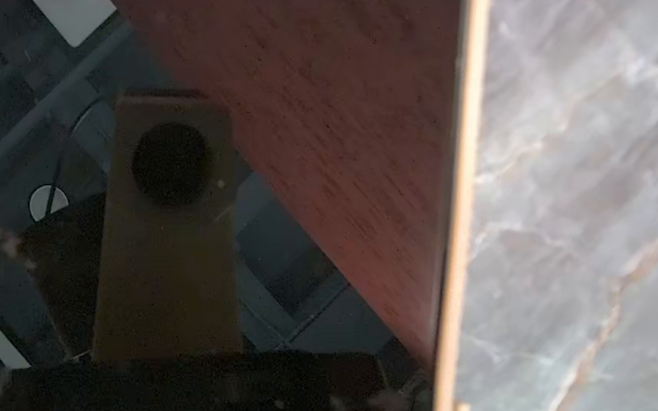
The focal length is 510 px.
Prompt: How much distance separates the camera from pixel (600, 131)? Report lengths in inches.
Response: In camera coordinates, pixel (600, 131) has a depth of 4.3 inches.

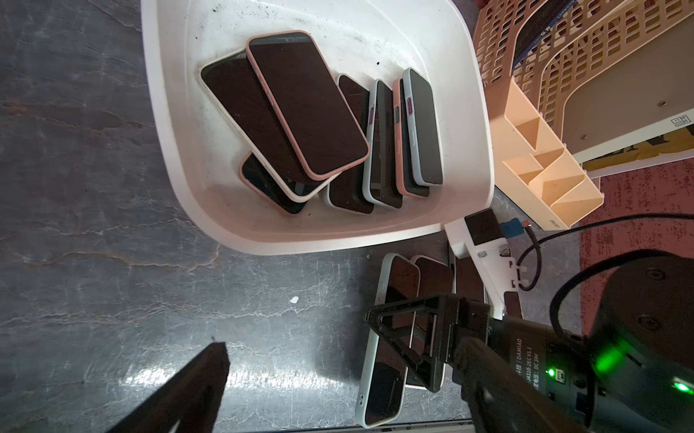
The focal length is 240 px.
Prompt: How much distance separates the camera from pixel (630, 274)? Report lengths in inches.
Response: In camera coordinates, pixel (630, 274) has a depth of 5.1 inches.

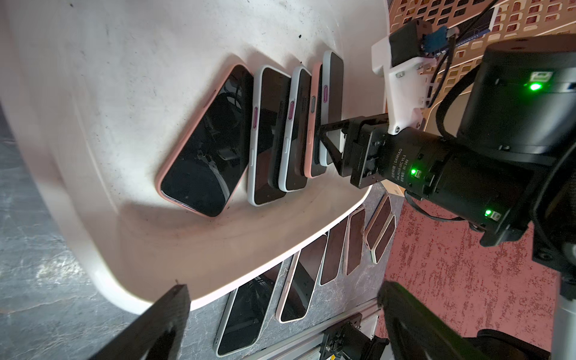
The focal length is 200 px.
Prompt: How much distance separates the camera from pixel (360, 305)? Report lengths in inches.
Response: In camera coordinates, pixel (360, 305) has a depth of 24.1 inches.

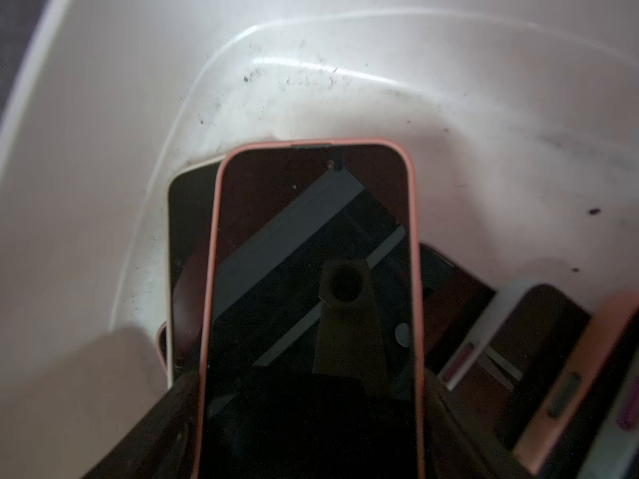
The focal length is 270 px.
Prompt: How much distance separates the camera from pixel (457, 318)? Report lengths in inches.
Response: In camera coordinates, pixel (457, 318) has a depth of 5.6 inches.

